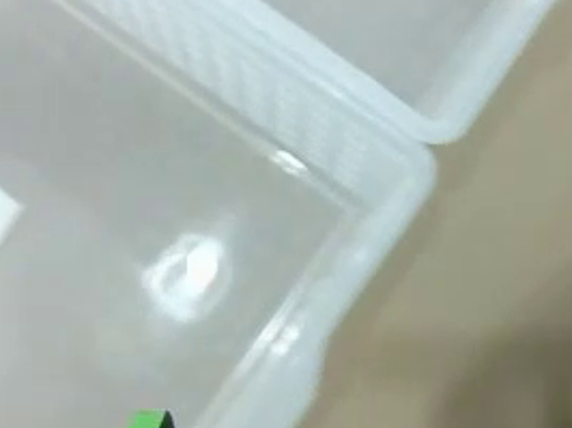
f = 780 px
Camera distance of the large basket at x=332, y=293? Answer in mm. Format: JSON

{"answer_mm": 200}

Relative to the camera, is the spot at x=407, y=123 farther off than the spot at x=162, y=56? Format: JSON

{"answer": false}

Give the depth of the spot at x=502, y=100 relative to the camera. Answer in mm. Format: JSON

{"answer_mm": 277}

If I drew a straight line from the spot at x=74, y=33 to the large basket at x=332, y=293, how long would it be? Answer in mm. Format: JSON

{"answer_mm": 155}

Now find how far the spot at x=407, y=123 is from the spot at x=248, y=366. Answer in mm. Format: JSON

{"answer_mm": 108}

